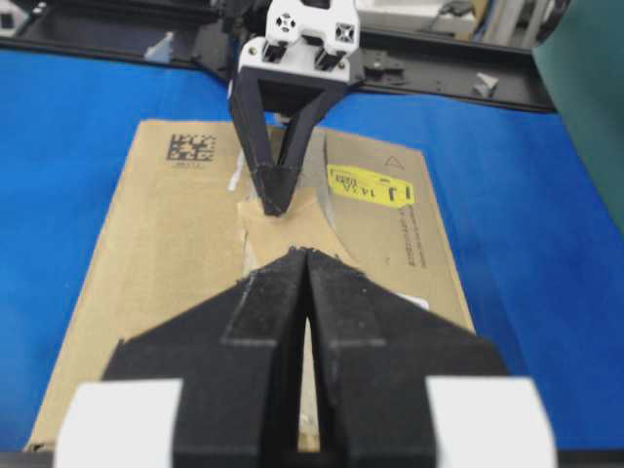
Question: Could you estimate how far pixel <255, 304> is from the camera in cm? Return JSON.
Answer: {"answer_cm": 11.6}

Question: Estimate the distance from the camera to pixel <527, 221>. Report lengths in cm. Return JSON.
Answer: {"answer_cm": 61.4}

Question: Could you check which is nearer to the camera, pixel <374, 246> or pixel <450, 226>? Return JSON.
Answer: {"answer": "pixel <374, 246>"}

Question: i need the depth for pixel <217, 62>
Report lengths in cm. Return JSON.
Answer: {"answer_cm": 72.6}

Question: depth check: pixel <437, 252> vs pixel <197, 66>, which is farther
Return JSON.
Answer: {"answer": "pixel <197, 66>"}

Question: Straight-line distance, pixel <437, 252> to pixel <527, 221> in cm? Return JSON.
Answer: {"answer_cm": 26.0}

Question: In the actual world, pixel <217, 62> is how far from pixel <255, 304> in cm? Return JSON.
Answer: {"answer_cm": 65.4}

